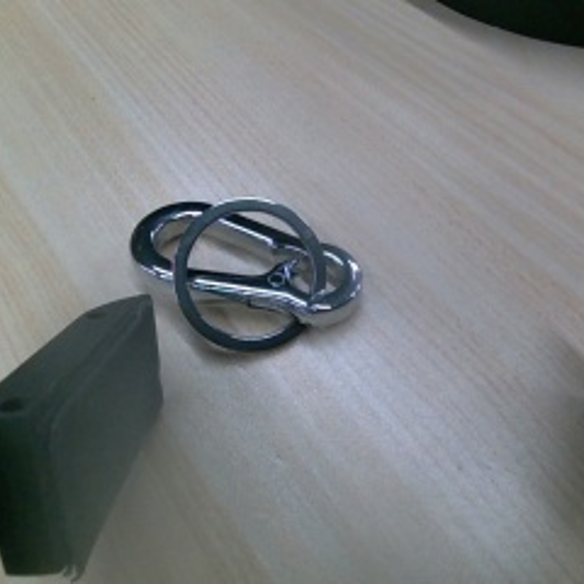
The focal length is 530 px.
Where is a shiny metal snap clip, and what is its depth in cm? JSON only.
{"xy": [317, 305], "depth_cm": 10.6}
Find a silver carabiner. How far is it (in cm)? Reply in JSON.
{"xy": [264, 290], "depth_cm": 10.7}
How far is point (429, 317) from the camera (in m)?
0.110
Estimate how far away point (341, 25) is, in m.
0.156
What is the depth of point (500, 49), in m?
0.150
